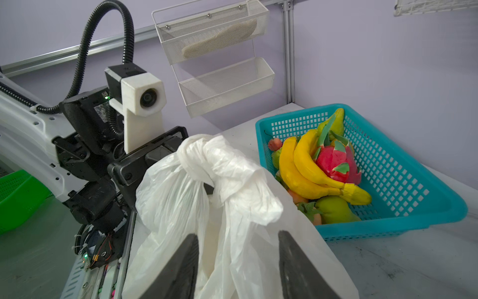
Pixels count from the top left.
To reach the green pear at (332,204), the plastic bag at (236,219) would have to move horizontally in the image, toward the right.
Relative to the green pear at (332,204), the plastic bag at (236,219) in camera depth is closer.
